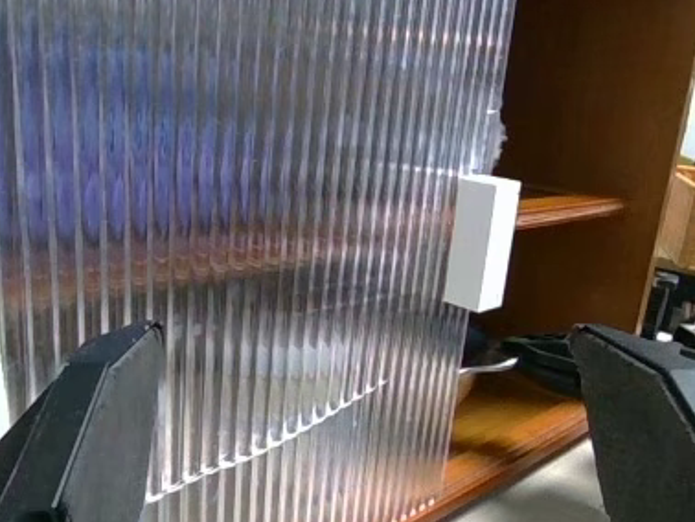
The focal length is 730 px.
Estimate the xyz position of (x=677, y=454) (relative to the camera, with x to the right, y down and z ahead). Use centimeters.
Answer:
(3.6, 2.1, 7.9)

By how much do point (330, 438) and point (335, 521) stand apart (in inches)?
1.64

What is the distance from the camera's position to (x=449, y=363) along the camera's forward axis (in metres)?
0.34

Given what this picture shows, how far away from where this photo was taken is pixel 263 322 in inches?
10.02

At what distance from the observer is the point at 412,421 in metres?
0.33

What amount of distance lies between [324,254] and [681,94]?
32.2 centimetres

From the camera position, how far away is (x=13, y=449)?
7.3 centimetres

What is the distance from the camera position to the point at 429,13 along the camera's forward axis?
0.28 m

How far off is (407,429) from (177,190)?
0.17 metres

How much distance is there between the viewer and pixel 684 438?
7.8 cm

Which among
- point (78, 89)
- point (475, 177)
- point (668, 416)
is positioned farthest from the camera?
point (475, 177)

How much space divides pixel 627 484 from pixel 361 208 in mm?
196

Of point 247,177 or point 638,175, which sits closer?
point 247,177

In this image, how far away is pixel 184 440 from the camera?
240mm

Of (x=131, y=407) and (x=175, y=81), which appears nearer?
(x=131, y=407)

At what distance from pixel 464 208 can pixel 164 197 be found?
0.14 meters

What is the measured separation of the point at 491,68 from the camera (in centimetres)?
31.3

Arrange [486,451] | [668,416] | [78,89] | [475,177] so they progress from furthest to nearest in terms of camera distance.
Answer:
[486,451] > [475,177] > [78,89] > [668,416]

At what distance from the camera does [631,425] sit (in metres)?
0.09

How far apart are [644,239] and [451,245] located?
244 mm

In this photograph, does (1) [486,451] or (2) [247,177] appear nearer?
(2) [247,177]

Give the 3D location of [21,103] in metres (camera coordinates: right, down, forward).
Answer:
(-0.079, -0.038, 0.175)

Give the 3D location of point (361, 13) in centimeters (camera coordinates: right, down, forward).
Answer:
(0.5, -8.6, 25.7)
